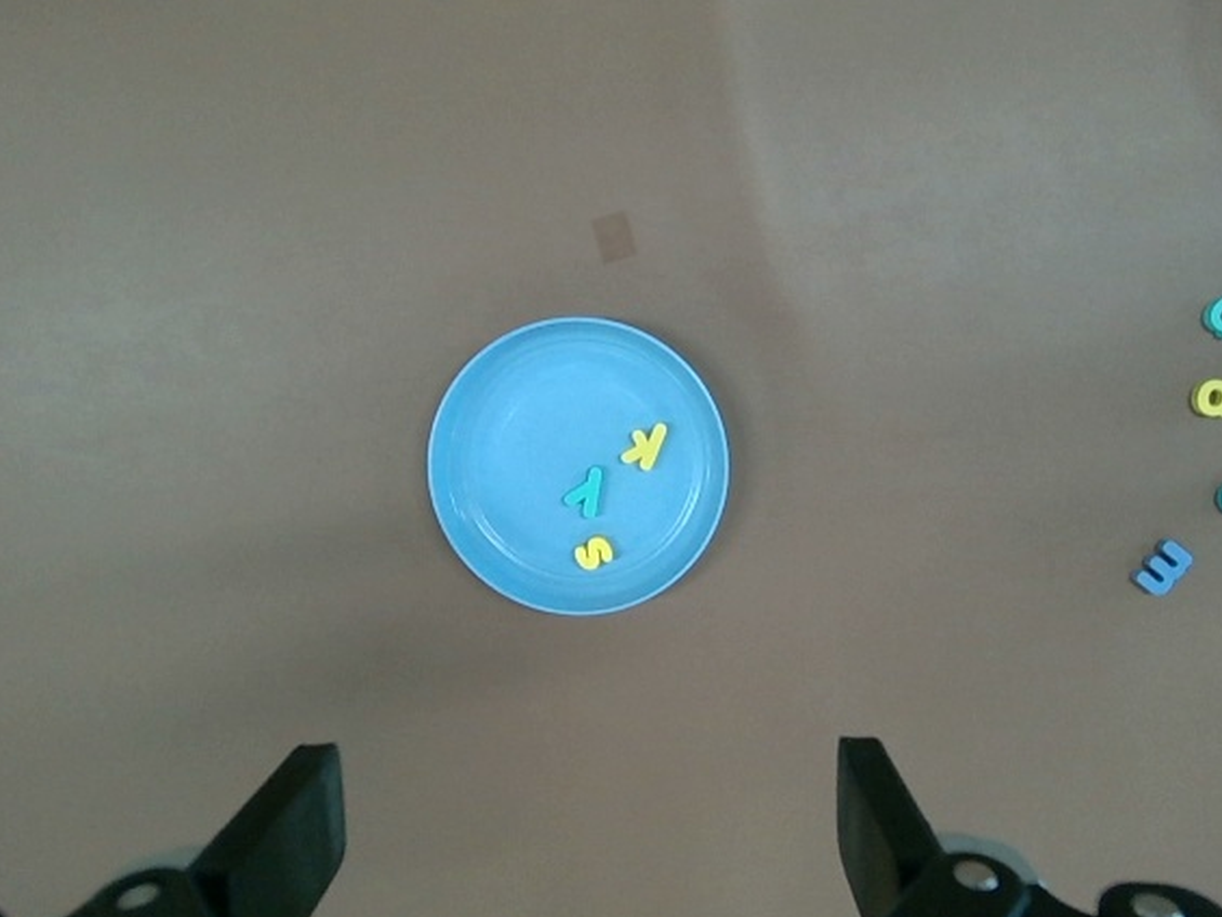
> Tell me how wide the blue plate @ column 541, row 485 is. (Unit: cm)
about 19.7 cm
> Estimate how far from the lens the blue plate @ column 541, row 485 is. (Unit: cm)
about 57.3 cm
